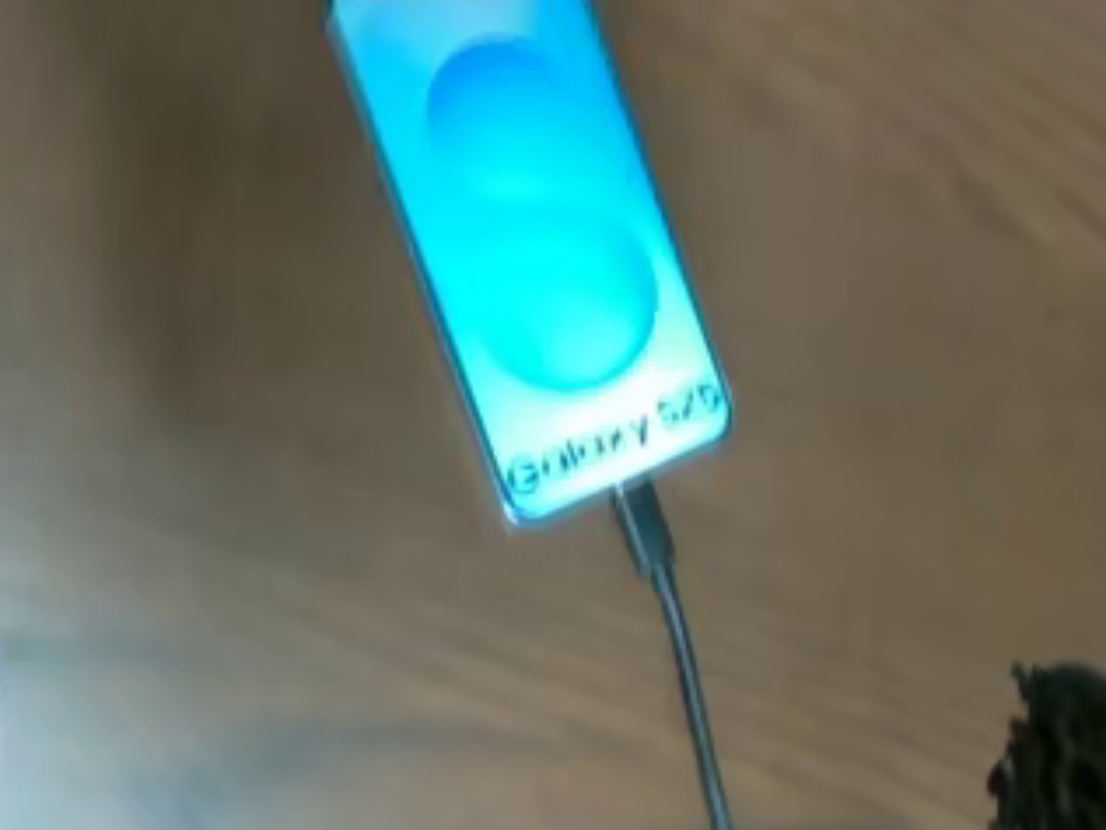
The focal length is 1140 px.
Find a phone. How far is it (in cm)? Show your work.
Location: (544, 253)
Opposite edges: (413, 259), (650, 173)
Apparent size = √((650 − 413)² + (259 − 173)²) = 252 px
Real size ≈ 6.8 cm
Depth = focal length × real size / apparent size = 1140 × 6.8 / 252 = 30.8 cm
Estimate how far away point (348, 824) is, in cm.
27.9
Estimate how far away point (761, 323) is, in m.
0.323
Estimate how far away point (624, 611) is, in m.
0.305
